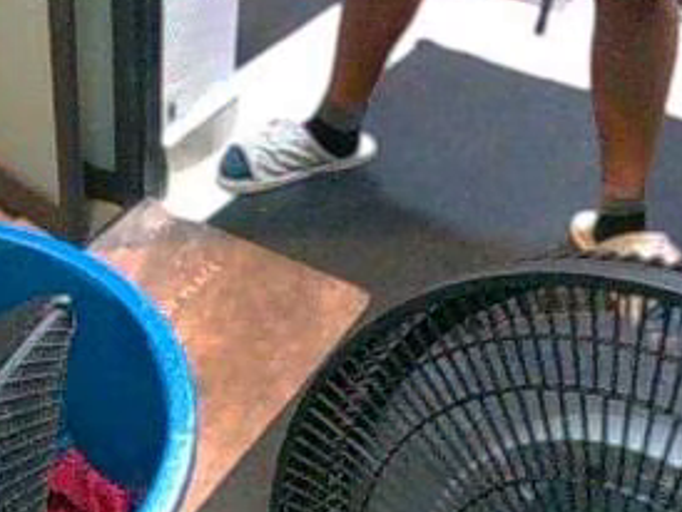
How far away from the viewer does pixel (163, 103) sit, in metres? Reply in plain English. In camera coordinates, pixel (163, 103) has a depth of 1.409 m.
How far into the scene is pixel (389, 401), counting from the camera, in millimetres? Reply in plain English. The z-distance from the camera to pixel (389, 401) is 484 mm.
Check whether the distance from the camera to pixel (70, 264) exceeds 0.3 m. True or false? True
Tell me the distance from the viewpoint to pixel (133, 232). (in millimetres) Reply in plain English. Measured from the camera, pixel (133, 232) is 1422 mm away.
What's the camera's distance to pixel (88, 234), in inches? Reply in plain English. The distance between the lens and pixel (88, 234) is 55.4 in.
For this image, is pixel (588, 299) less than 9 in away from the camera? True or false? False
